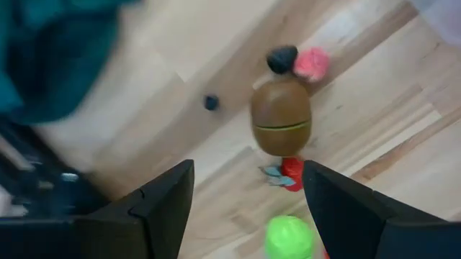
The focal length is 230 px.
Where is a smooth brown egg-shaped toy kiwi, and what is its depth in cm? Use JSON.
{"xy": [281, 105], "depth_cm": 18.4}
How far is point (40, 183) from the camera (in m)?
0.26
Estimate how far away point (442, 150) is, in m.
0.22
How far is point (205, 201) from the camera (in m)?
0.26
